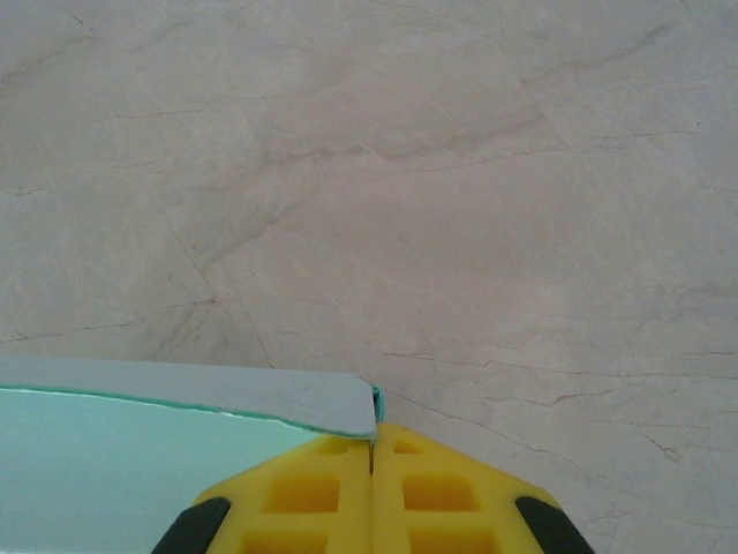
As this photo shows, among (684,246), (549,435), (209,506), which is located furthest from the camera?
(684,246)

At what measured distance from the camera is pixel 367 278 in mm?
227

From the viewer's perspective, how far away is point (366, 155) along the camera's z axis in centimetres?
24.5

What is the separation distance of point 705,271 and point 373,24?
22.4cm

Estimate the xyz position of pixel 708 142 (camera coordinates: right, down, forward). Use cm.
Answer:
(18.5, -7.3, 24.0)

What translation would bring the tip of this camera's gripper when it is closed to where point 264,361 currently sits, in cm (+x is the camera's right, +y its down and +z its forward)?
(-4.9, 0.5, 12.5)

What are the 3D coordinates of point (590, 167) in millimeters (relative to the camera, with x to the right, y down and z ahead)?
(120, -59, 239)

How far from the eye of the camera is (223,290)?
228 mm

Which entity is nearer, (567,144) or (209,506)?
(209,506)

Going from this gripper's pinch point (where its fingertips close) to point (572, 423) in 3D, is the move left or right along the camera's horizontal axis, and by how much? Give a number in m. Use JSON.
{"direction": "right", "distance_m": 0.094}

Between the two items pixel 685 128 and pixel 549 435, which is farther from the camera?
pixel 685 128

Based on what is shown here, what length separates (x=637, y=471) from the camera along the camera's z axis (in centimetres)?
20.0

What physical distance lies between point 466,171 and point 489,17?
0.334 feet

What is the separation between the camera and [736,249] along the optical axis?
22.5 cm

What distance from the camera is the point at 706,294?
21.9cm

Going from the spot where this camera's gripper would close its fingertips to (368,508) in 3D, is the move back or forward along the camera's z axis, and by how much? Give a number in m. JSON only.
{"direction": "back", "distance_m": 0.031}

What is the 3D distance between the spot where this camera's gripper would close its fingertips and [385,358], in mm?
124

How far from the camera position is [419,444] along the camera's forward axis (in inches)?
3.18

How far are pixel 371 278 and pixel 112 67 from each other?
7.90 inches

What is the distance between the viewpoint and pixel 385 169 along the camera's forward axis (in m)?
0.242

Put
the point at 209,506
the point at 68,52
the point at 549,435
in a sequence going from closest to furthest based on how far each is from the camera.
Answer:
the point at 209,506, the point at 549,435, the point at 68,52

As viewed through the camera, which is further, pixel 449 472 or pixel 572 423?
pixel 572 423

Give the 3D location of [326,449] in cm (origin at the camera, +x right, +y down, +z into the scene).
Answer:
(-0.6, 3.0, 8.0)

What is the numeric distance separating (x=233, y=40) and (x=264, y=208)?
0.111 metres

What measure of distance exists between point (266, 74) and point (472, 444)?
0.744 feet

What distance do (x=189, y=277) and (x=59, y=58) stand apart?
165 mm

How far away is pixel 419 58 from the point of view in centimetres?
26.0
